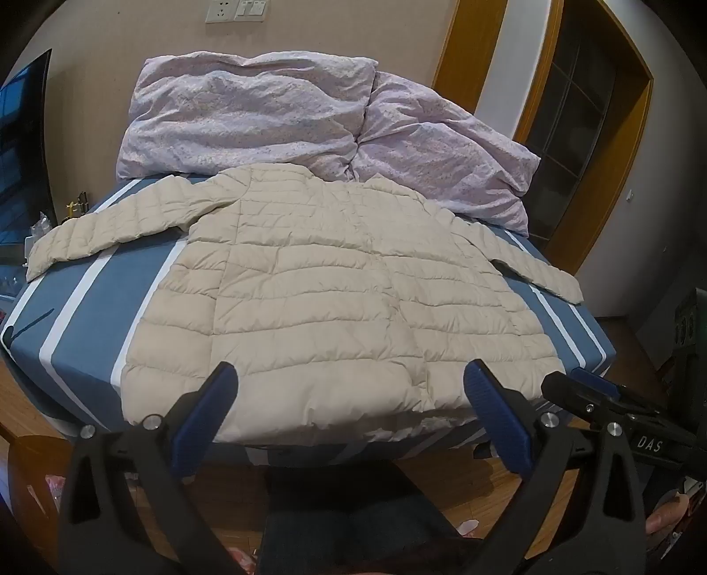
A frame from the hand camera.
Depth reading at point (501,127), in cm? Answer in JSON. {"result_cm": 72.3}
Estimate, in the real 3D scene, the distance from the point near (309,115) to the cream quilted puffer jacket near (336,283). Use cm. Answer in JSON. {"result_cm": 45.9}
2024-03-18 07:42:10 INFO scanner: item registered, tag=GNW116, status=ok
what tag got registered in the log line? GNW116
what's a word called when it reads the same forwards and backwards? it's called a palindrome, like 'level'.
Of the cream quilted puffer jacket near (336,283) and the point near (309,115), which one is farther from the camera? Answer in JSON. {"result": "point near (309,115)"}
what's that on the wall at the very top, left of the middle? a power socket and switch panel
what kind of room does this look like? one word bedroom
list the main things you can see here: puffer jacket, striped bedding, floral bedding, dark screen, wall socket, wood-framed door or window, gripper jaws
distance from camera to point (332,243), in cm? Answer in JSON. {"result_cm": 38.5}
